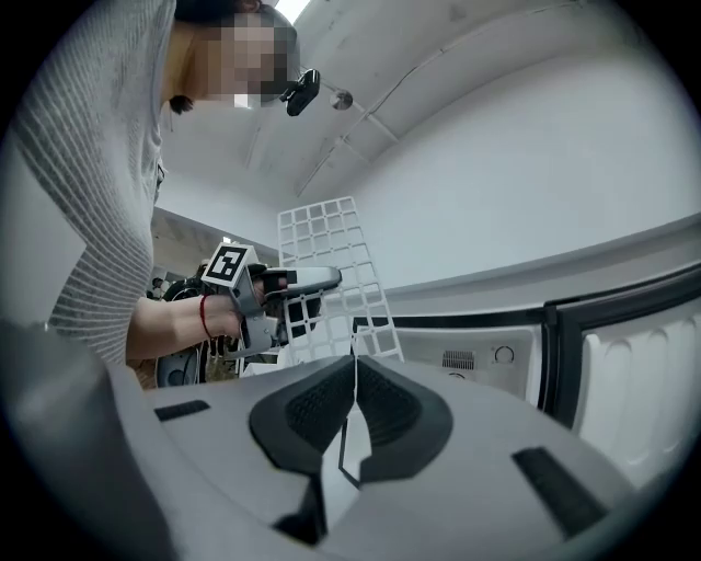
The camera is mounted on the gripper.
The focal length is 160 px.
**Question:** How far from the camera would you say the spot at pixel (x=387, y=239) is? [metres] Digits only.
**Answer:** 1.293

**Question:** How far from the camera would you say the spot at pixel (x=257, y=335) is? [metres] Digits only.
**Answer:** 0.185

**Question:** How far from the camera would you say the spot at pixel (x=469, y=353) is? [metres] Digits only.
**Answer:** 0.361

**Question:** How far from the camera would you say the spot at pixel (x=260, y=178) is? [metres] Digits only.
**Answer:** 2.305

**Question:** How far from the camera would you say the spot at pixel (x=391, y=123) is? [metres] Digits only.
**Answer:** 1.385

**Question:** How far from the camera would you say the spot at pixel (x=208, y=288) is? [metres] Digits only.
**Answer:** 0.184

